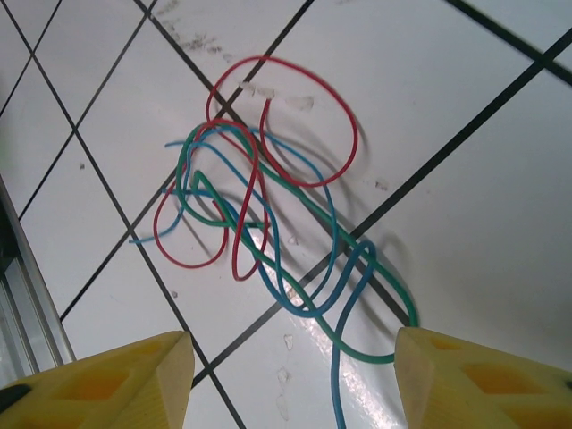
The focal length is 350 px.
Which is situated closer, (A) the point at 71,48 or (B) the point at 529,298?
(B) the point at 529,298

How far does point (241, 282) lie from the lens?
180 mm

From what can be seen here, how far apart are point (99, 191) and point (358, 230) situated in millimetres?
183

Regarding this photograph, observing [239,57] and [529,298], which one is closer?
[529,298]

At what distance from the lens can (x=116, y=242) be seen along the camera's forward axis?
22.8cm

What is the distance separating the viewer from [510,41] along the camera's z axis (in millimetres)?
129

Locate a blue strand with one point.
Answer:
[338, 393]

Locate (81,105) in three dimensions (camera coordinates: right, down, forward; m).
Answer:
(-0.149, -0.082, 0.256)

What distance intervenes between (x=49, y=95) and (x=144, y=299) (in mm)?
191

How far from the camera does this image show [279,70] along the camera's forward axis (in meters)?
0.177

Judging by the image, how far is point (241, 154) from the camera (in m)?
0.184

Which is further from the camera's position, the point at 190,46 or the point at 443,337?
the point at 190,46

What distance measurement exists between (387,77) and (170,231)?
14.2 cm

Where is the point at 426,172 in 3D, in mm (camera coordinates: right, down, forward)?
(56, -18, 140)

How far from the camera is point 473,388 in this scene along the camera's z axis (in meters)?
0.062

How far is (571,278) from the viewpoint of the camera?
11.7cm

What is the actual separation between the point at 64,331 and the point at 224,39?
226 millimetres

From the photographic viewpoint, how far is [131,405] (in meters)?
0.060
